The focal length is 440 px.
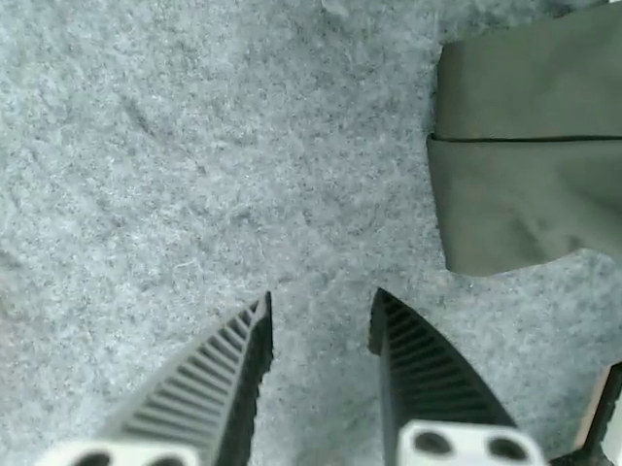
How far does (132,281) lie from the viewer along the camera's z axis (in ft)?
0.748

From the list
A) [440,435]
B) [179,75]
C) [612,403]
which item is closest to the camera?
[440,435]

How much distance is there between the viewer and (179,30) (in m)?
0.194

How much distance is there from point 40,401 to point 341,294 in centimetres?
18.1

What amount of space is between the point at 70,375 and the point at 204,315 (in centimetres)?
8.4

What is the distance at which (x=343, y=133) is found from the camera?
0.686 feet

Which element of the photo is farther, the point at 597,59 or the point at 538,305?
the point at 538,305

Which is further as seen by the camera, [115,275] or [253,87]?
[115,275]

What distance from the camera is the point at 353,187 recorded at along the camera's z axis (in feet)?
0.713

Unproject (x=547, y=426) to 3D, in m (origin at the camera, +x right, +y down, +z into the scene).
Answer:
(0.143, 0.116, 0.265)

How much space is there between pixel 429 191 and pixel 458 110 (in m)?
0.040

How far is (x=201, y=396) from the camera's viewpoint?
0.289 ft

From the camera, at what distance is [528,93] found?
0.676ft

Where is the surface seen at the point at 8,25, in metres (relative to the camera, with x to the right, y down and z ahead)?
(-0.133, -0.092, 0.192)

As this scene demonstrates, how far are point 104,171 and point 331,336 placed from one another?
0.144 meters

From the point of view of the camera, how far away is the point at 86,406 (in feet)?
0.820

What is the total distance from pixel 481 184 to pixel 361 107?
0.235 ft

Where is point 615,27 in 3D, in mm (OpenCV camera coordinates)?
(140, -94, 198)

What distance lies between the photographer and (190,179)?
214 millimetres

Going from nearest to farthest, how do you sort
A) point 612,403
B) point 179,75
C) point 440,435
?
point 440,435, point 179,75, point 612,403

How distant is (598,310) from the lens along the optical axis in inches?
9.50

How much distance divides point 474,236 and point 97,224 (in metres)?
0.191

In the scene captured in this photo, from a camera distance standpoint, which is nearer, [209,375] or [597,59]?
[209,375]
